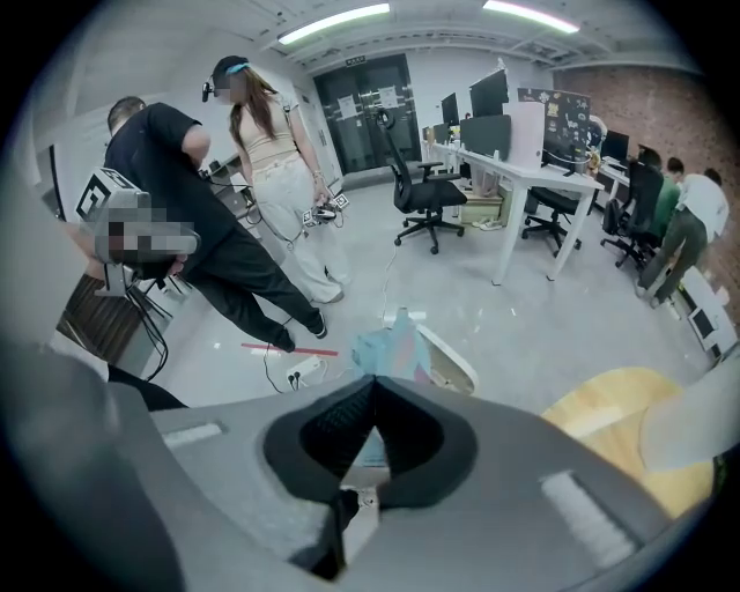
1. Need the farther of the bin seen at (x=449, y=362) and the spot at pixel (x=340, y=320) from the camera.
spot at pixel (x=340, y=320)
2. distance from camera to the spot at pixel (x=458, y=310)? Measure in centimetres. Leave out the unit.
102.5
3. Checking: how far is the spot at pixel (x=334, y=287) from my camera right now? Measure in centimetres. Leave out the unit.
127.7
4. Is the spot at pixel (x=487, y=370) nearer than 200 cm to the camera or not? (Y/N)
Y.
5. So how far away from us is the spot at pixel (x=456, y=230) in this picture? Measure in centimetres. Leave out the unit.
162.1
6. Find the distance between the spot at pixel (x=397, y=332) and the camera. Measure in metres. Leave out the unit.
0.148
